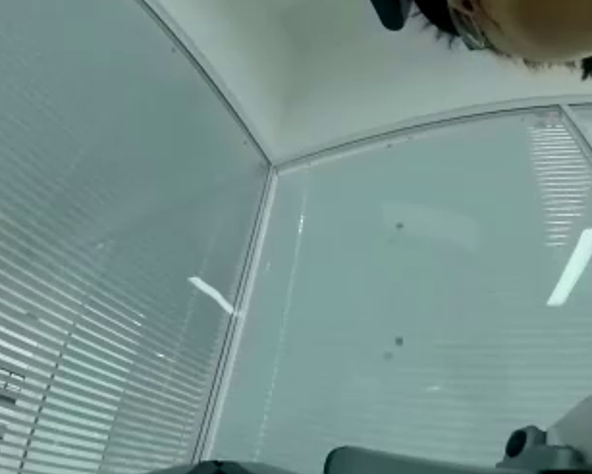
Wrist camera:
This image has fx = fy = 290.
**Say which is nearer to the lens: point (41, 461) or point (232, 143).
A: point (41, 461) B: point (232, 143)**
A

**Check which of point (376, 409) and point (230, 315) is farther from the camera.
A: point (230, 315) B: point (376, 409)**
A

**Tell me how far into the scene point (205, 270) sits, measured from the camera.
A: 16.9cm B: 7.8cm C: 36.5cm D: 79.0cm**
D

**how far between point (299, 320) and point (41, 461)
A: 97.7cm B: 69.5cm**
B

**Which is closer: point (299, 320), point (269, 139)?
A: point (299, 320) B: point (269, 139)**
A

**Report the point-to-point distance between point (232, 143) and point (376, 409).
A: 187.1cm B: 23.0cm C: 93.1cm D: 46.3cm**
C

